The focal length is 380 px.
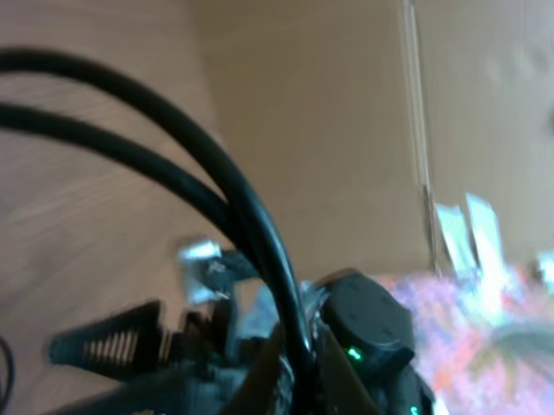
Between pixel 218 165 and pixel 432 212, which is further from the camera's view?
pixel 432 212

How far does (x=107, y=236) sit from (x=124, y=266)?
0.05 m

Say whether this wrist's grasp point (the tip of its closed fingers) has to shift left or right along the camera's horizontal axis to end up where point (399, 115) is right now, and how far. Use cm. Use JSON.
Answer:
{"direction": "right", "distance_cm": 25.3}

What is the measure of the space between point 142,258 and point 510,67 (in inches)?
29.46

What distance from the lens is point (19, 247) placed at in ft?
1.30

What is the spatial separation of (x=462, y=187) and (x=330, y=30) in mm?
434

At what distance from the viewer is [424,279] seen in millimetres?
887

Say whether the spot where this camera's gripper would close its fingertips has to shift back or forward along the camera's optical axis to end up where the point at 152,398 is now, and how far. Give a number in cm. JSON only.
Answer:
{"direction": "forward", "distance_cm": 9.6}

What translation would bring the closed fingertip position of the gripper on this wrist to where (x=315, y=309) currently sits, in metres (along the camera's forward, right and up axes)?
(0.156, 0.020, -0.035)

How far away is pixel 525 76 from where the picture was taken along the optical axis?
0.69 meters

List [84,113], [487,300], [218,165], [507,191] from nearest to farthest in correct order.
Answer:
[218,165] < [84,113] < [507,191] < [487,300]

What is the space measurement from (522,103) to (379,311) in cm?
68.0

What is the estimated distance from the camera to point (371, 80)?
76.0cm

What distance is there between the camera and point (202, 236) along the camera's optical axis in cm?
73.4

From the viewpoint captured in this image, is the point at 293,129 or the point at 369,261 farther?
the point at 369,261

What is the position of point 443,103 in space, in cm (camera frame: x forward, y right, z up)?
(74.2, 34.3, 21.4)

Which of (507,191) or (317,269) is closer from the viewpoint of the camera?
(507,191)

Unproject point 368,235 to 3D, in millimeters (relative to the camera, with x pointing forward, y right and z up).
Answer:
(881, 220, -68)

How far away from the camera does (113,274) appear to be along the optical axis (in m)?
0.51

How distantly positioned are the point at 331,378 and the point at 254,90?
2.671 feet

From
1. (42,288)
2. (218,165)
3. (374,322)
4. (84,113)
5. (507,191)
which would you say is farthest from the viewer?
(507,191)

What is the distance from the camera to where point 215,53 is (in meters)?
0.82

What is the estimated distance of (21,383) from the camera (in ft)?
1.25

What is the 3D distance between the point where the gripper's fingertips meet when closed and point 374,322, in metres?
0.16

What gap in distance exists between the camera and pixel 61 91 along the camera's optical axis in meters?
0.47

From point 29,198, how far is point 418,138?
2.243 ft

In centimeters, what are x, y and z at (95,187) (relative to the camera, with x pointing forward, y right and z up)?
(50.1, -23.3, 2.6)
